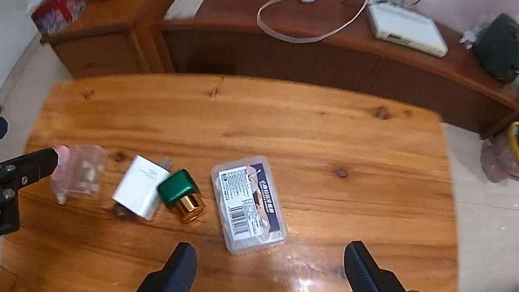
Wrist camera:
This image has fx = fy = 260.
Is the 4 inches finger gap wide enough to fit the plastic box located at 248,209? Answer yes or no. yes
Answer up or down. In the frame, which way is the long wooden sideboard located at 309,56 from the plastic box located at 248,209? up
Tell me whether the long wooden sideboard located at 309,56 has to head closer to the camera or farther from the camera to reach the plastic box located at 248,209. closer
